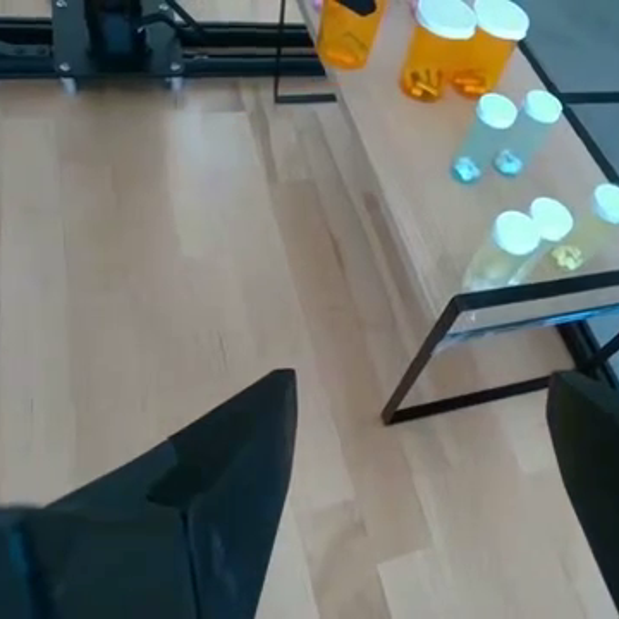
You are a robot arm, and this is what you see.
### If a gradient fades the image to black at its bottom edge, which of the white round cap seen at (551, 215) or the small bottle seen at (494, 119) would be dimmed more?
the white round cap

### Suppose the white round cap seen at (551, 215) is slid to the right in the camera's view while the gripper stays still. Relative to the gripper, is the white round cap seen at (551, 215) moving away from it or toward it?
away from it

### When the gripper slides sideways to push the small bottle seen at (494, 119), which side of the gripper leads, left or right, from the camera's view?
right

